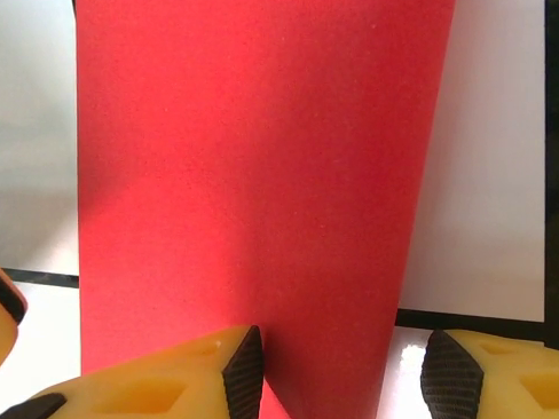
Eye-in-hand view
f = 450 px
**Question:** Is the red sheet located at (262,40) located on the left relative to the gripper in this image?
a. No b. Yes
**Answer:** b

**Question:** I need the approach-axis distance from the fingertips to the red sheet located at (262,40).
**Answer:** 1.8 cm

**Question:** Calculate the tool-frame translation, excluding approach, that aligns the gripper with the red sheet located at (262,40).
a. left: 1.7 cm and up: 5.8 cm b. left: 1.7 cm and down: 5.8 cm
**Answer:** a

